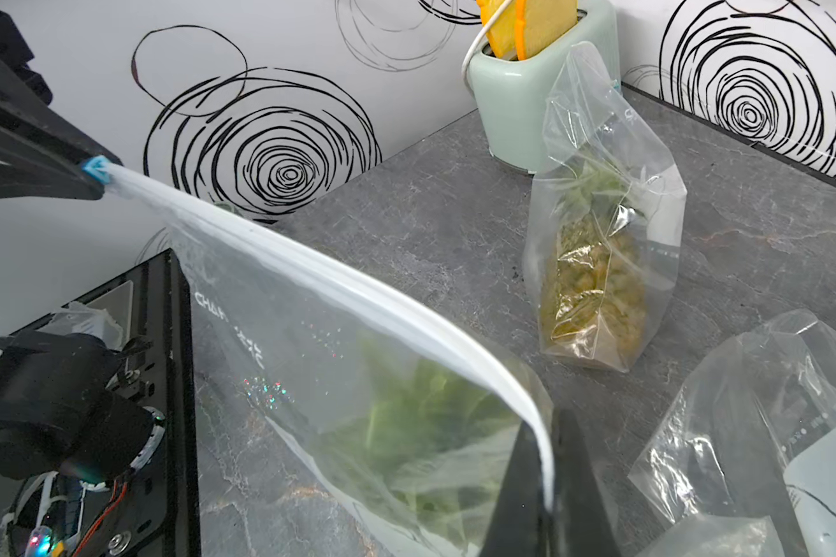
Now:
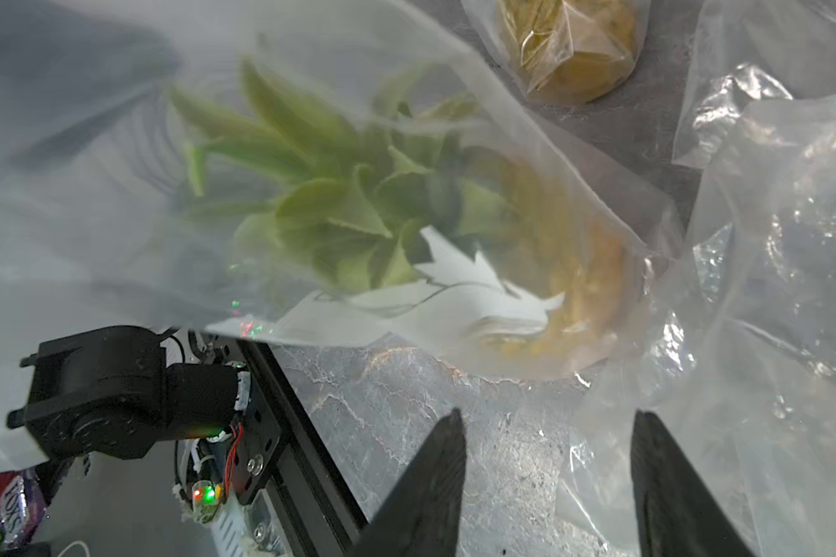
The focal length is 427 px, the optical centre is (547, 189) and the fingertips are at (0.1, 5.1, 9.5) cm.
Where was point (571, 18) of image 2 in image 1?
[600, 328]
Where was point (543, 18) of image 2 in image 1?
[581, 313]
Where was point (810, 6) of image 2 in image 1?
[760, 414]
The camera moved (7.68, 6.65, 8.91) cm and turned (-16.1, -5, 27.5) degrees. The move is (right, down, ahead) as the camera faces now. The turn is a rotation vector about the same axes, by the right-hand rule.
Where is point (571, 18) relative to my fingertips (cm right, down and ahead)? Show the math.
Match in image 1: (600, 328)
Lens distortion: small, but non-square pixels can throw off triangulation
Depth by eye ~ 25.0 cm
Right of the camera ~ 1.4 cm
Down from the camera ~ -9.3 cm
Offset = (right, down, depth) - fingertips = (1.4, -9.3, 25.0) - (0.1, 5.1, 9.5) = (1.3, -14.4, 15.5) cm
Between the fingers? no
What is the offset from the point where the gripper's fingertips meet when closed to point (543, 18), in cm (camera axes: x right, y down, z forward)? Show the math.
Match in image 1: (581, 313)
Lens distortion: small, but non-square pixels can throw off triangulation
Depth by eye ~ 26.3 cm
Right of the camera ~ -0.2 cm
Down from the camera ~ -9.8 cm
Offset = (right, down, depth) - fingertips = (-0.2, -9.8, 26.3) - (0.1, 5.1, 9.5) = (-0.3, -14.9, 16.8) cm
Between the fingers? no
